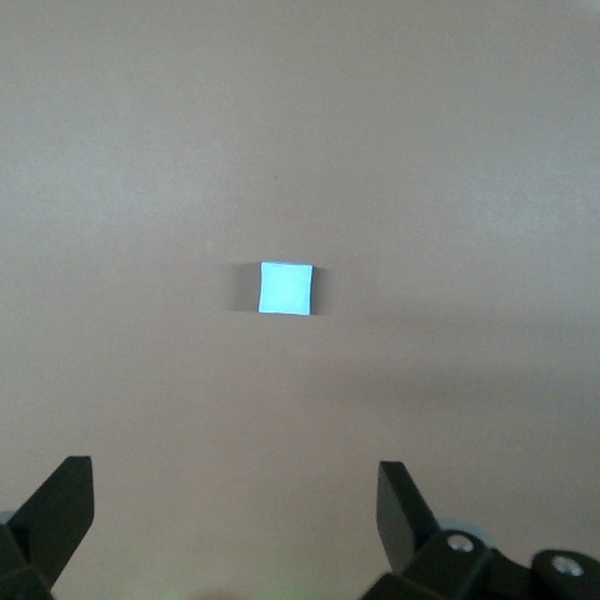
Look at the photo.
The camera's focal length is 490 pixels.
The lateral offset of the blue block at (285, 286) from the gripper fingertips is 3.2 cm right.
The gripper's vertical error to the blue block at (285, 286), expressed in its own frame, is 4.8 cm up.
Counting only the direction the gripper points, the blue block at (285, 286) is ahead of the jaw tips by 41.5 cm.
